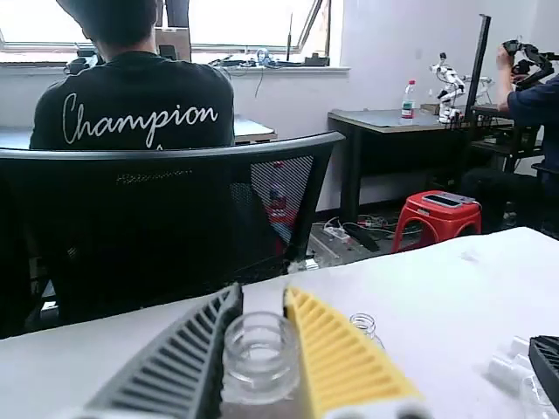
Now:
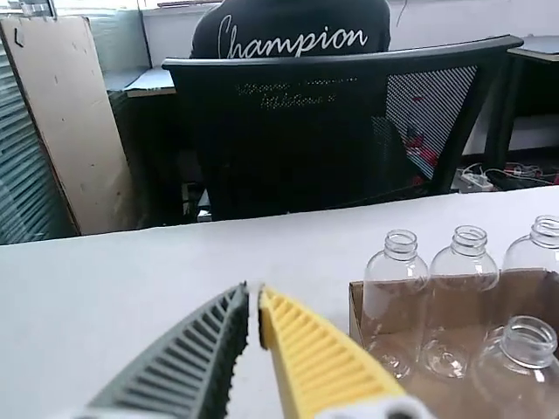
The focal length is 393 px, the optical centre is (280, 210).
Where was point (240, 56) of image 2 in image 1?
[89, 133]
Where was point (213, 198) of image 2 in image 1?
[60, 289]
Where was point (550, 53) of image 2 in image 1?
[381, 126]
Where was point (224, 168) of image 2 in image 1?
[72, 258]
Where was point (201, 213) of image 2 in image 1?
[45, 306]
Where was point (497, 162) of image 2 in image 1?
[351, 216]
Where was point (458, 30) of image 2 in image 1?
[308, 103]
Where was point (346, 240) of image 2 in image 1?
hidden
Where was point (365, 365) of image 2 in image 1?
on the gripper
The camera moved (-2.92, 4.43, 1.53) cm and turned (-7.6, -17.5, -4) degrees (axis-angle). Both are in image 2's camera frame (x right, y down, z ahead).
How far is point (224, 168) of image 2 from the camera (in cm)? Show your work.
Same point in image 1: (72, 258)
Lens distortion: small
Without the rotation = (72, 258) rotated by (7.6, 17.5, 4) degrees = (208, 194)
Shift in y = 194 − 168 = 26 px
Pixels from centre = 194 − 210 = -16 px
Depth = (focal length × move down − pixels from centre × move ahead) ÷ shift = (393 × 4.43 − (-16) × 1.53) ÷ 26 = (1740.99 − (-24.48)) ÷ 26 = 1765.47 ÷ 26 = 67.9 cm
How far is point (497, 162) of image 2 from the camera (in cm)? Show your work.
Same point in image 1: (351, 216)
Lens distortion: small
Without the rotation = (351, 216) rotated by (7.6, 17.5, 4) degrees = (489, 171)
Shift in y = 171 − 162 = 9 px, too small to triangulate
Estimated depth ≈ 213.4 cm
